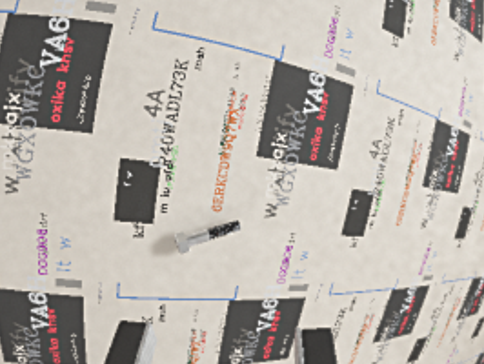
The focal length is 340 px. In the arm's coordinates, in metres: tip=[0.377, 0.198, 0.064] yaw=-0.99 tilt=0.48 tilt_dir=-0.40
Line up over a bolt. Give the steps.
Bolt: pixel (204, 235)
Spot straight below the gripper: (180, 248)
Offset right in the image ≈ 0.016 m
Offset up in the image ≈ 0.005 m
Image right, in the arm's axes = (cos(yaw), sin(yaw)) = (cos(-0.99), sin(-0.99)) = (0.549, -0.836)
Image up, in the arm's axes = (-sin(yaw), cos(yaw)) = (0.836, 0.549)
Move = offset right × image right + offset up × image up = 0.016 × (0.549, -0.836) + 0.005 × (0.836, 0.549) = (0.013, -0.011) m
Target = tip + move = (0.377, 0.198) + (0.013, -0.011) = (0.390, 0.187) m
Length of the move = √(0.013² + (-0.011)²) = 0.017 m
Lined up already (within 0.02 m)? 0.017 < 0.02, so yes
